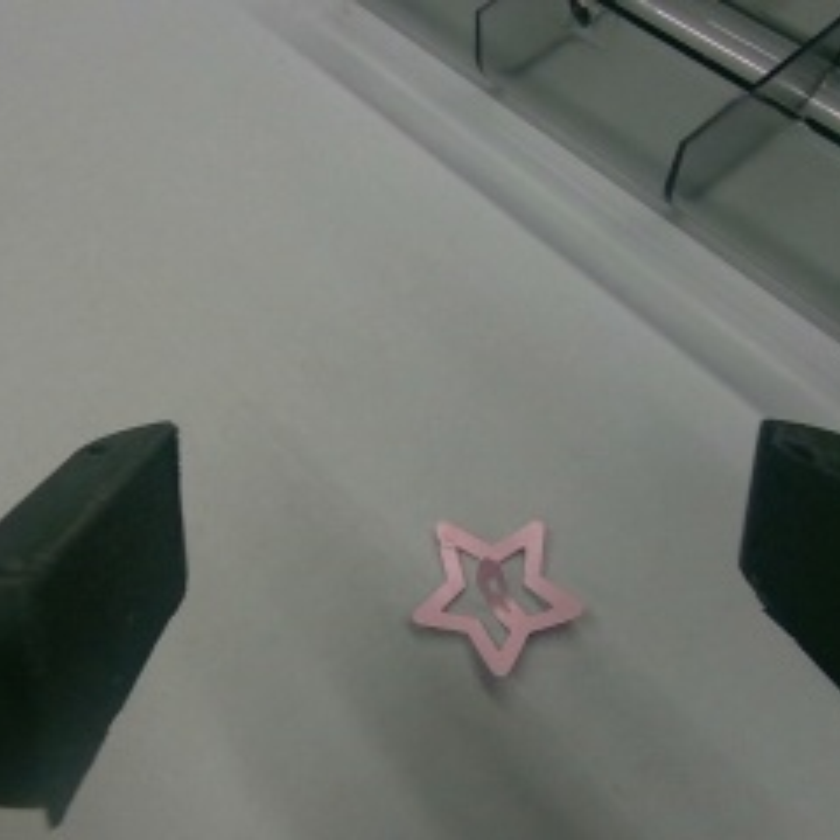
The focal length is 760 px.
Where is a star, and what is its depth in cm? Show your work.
Location: (526, 621)
Edge pixels: (432, 598), (572, 598)
Size in the image = 572 - 432 = 140 px
Actual size ~ 2.5 cm
Distance = focal length * actual size / size in the image = 760 * 2.5 / 140 = 13.6 cm
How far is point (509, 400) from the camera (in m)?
0.156
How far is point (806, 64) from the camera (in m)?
0.164
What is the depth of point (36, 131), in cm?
20.4
